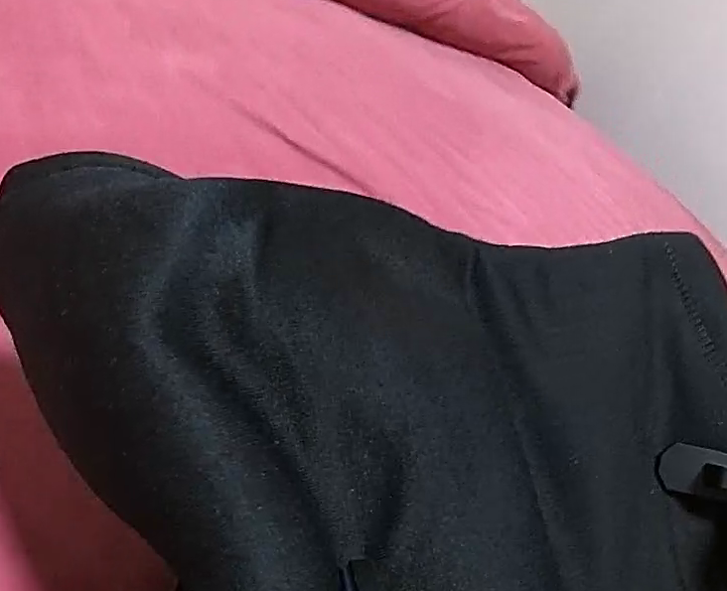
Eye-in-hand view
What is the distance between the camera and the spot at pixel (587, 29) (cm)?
210.5 centimetres

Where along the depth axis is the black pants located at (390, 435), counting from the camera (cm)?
15.6 centimetres

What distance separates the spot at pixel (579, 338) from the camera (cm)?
24.4 centimetres

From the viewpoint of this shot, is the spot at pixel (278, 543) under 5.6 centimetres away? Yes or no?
no

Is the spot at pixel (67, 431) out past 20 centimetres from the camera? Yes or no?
no

